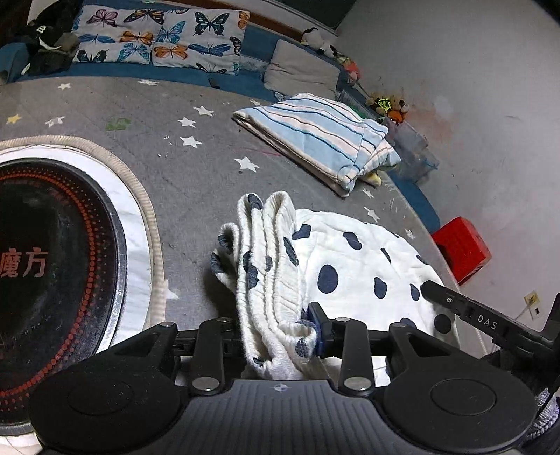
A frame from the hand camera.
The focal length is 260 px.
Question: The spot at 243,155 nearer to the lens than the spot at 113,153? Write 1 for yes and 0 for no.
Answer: 0

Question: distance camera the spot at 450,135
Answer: Around 1420 mm.

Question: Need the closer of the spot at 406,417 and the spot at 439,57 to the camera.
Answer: The spot at 406,417.

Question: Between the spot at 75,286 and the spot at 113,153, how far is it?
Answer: Around 142 mm.

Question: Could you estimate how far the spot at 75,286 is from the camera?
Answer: Around 132 mm.

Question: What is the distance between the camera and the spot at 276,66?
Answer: Around 1565 mm.

